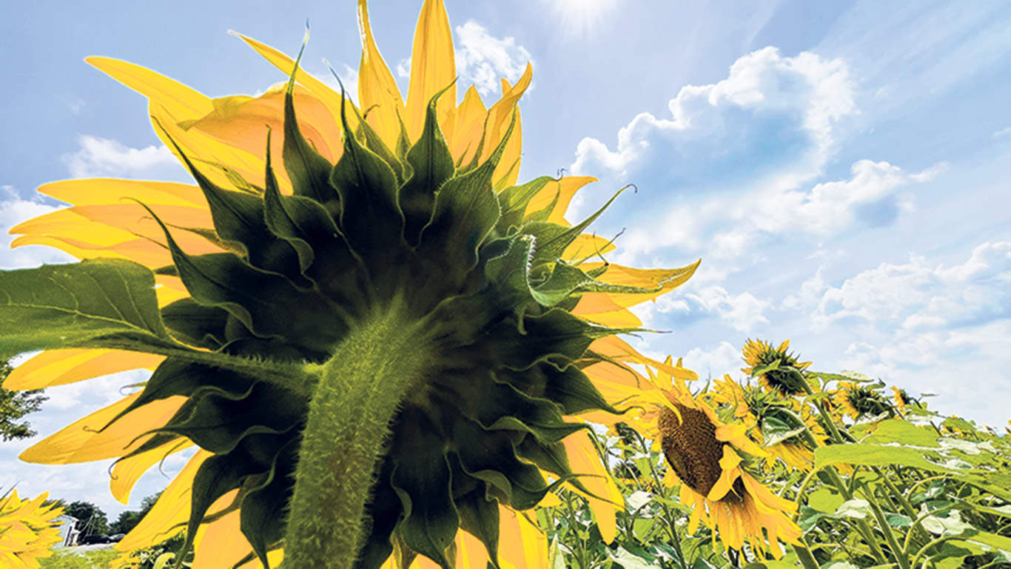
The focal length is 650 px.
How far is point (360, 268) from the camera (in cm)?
24.2
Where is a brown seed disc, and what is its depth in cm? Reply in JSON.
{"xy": [695, 450], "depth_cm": 62.8}
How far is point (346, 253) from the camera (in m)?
0.241
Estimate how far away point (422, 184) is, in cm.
24.5
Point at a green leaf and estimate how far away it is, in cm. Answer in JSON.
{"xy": [465, 214], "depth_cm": 24.2}
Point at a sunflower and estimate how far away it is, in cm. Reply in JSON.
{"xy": [713, 466], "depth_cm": 61.4}
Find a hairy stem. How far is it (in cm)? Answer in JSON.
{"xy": [348, 438], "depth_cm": 21.3}
